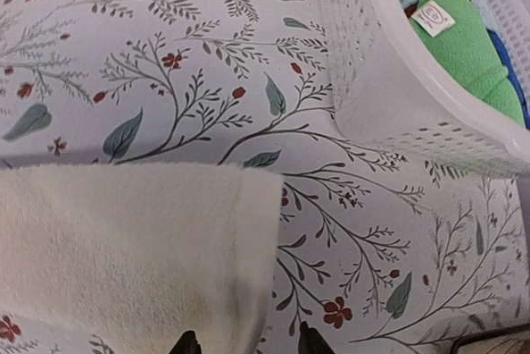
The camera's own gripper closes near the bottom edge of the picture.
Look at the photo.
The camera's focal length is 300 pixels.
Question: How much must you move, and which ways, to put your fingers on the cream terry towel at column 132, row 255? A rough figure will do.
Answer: You'd move 0.05 metres left, 0.00 metres up and 0.04 metres forward.

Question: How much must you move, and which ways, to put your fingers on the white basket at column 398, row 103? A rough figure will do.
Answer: You'd move 0.07 metres right, 0.07 metres up and 0.06 metres forward.

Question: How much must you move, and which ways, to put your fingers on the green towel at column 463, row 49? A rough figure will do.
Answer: You'd move 0.16 metres right, 0.11 metres up and 0.13 metres forward.

